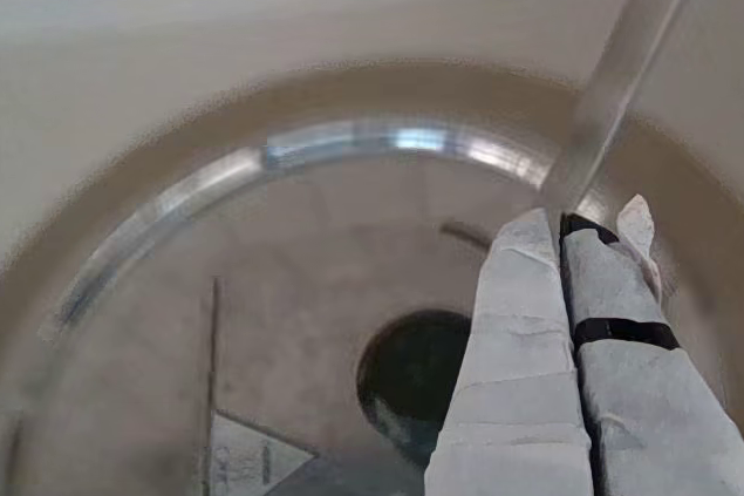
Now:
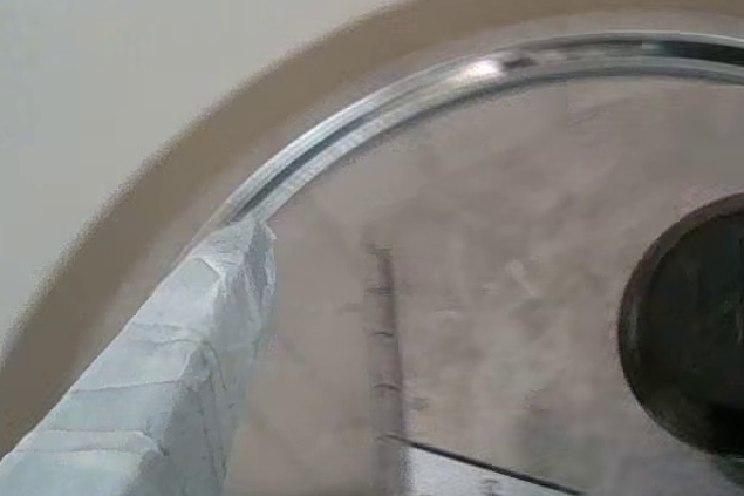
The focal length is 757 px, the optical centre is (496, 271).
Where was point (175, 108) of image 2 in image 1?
[81, 163]
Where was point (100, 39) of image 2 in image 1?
[28, 103]
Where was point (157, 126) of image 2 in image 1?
[67, 176]
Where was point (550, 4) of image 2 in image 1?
[354, 101]
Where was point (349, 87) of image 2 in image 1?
[207, 156]
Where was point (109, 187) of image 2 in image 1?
[30, 221]
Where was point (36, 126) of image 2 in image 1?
out of view
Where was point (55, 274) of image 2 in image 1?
out of view
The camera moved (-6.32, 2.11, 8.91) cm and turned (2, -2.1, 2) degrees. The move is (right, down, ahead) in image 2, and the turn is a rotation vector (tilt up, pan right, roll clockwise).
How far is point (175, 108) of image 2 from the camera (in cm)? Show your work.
Match in image 1: (81, 163)
Lens distortion: small
Without the rotation = (81, 163) rotated by (-2, 2.1, -2) degrees = (115, 205)
Parallax in y = 205 - 108 = 97 px
Pixels from centre = 205 - 271 = -66 px
Depth = (focal length * move down - pixels from centre * move ahead) / parallax = (757 * 2.11 - (-66) * 8.91) / 97 = (1597.27 - (-588.06)) / 97 = 2185.33 / 97 = 22.5 cm
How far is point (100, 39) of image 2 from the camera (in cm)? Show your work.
Match in image 1: (28, 103)
Lens distortion: small
Without the rotation = (28, 103) rotated by (-2, 2.1, -2) degrees = (64, 149)
Parallax in y = 149 - 39 = 110 px
Pixels from centre = 149 - 271 = -122 px
Depth = (focal length * move down - pixels from centre * move ahead) / parallax = (757 * 2.11 - (-122) * 8.91) / 110 = (1597.27 - (-1087.02)) / 110 = 2684.29 / 110 = 24.4 cm
